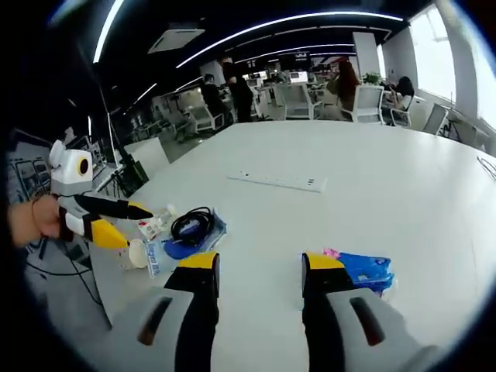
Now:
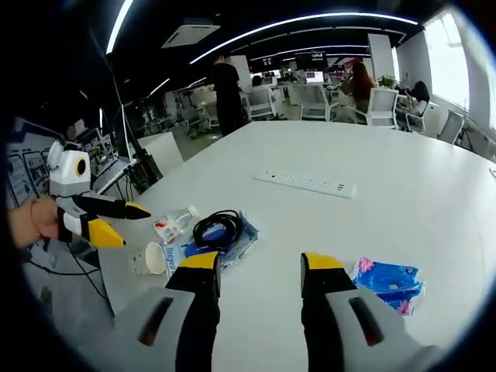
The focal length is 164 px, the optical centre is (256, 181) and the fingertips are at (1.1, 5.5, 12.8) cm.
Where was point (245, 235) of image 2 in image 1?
[216, 230]
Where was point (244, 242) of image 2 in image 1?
[215, 235]
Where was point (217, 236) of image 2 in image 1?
[191, 231]
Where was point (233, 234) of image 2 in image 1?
[206, 229]
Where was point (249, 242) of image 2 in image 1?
[218, 235]
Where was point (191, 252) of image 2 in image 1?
[169, 247]
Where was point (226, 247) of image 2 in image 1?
[198, 240]
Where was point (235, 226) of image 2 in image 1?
[208, 222]
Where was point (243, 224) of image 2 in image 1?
[215, 219]
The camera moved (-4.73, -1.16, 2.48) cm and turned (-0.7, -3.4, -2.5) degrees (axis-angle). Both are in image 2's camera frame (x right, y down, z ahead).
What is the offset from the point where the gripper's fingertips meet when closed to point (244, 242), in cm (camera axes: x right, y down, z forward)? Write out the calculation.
Same point in image 1: (215, 235)
Lens distortion: too large to triangulate
Depth ~ 29.6 cm
Right of the camera ~ -2.3 cm
Down from the camera ~ 11.6 cm
Offset = (right, down, depth) - fingertips = (-2.3, 11.6, 29.6) - (1.1, 5.5, 12.8) = (-3.4, 6.1, 16.8) cm
Between the fingers? no
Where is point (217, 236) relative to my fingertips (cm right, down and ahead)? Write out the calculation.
Same point in image 1: (191, 231)
Lens distortion: too large to triangulate
Depth ~ 32.5 cm
Right of the camera ~ -8.3 cm
Down from the camera ~ 11.7 cm
Offset = (right, down, depth) - fingertips = (-8.3, 11.7, 32.5) - (1.1, 5.5, 12.8) = (-9.4, 6.2, 19.7) cm
Between the fingers? no
